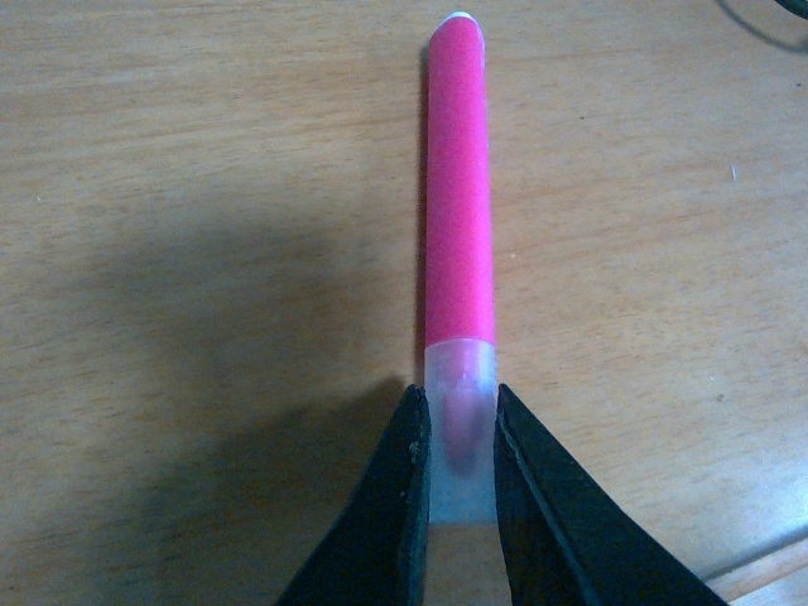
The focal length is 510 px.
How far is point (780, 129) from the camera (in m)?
0.173
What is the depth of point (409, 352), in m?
0.115
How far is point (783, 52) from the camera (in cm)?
19.1
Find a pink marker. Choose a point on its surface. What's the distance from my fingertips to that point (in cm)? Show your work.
Where the fingertips would meet: at (454, 402), depth ≈ 10.2 cm
Pink marker: at (458, 359), depth ≈ 10.3 cm
Forward = object depth - fingertip depth = 10.3 - 10.2 = 0.1 cm
Right of the fingertips ≈ 0.1 cm
Down from the fingertips ≈ -0.9 cm
Straight-line distance = sqrt(forward^2 + right^2 + down^2) = sqrt(0.1^2 + 0.1^2 + (-0.9)^2) = 0.9 cm
